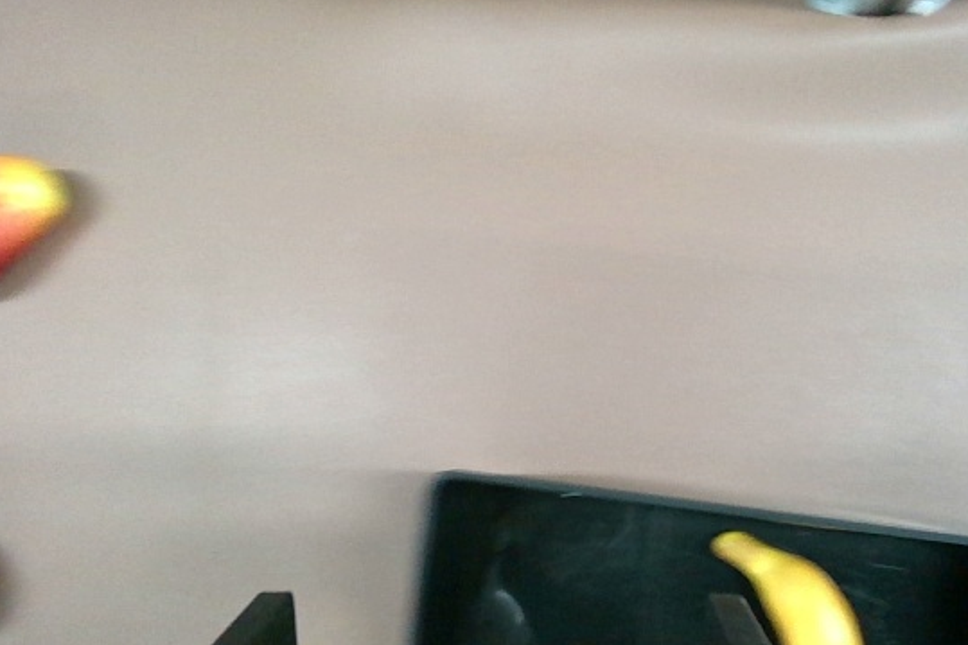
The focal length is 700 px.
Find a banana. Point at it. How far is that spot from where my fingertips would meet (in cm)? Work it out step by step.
Where the fingertips would meet: pixel (500, 632), depth ≈ 16.4 cm
Banana: pixel (812, 617), depth ≈ 37.4 cm
Forward = object depth − fingertip depth = 37.4 − 16.4 = 21.0 cm
Right of the fingertips ≈ 15.5 cm
Down from the fingertips ≈ 7.2 cm
Straight-line distance = √(forward² + right² + down²) = √(21.0² + 15.5² + 7.2²) = 27.1 cm
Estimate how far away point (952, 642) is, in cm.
40.2
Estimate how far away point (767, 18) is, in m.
0.441
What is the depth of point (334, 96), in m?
0.461
